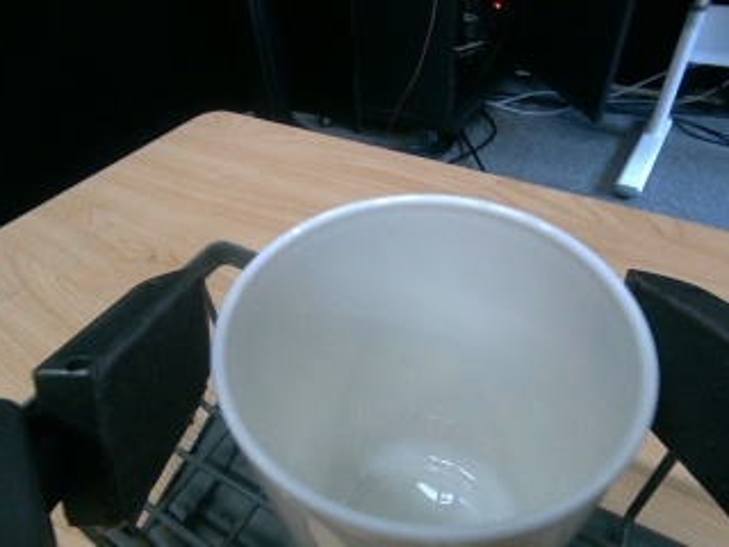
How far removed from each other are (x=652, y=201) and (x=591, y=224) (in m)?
1.219

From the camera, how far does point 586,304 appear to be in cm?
8.4

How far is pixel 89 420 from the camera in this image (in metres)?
0.061

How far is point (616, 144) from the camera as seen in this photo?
159.8cm

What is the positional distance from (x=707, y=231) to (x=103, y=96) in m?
1.054

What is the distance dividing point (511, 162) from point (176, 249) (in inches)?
54.94

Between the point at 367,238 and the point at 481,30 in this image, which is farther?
the point at 481,30

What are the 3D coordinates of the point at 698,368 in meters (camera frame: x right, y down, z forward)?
(0.049, 0.014, 0.073)

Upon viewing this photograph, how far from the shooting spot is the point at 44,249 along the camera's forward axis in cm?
35.5

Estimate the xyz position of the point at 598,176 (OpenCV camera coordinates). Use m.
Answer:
(0.692, -0.287, 1.470)

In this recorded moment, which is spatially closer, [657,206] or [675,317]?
[675,317]

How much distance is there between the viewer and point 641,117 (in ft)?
5.645

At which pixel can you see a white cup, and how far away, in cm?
[436, 377], 12.3 cm

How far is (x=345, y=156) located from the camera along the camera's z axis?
0.430 m

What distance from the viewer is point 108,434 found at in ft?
0.205

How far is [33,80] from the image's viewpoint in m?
0.868

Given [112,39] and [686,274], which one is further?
[112,39]

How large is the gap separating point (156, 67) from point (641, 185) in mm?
1279
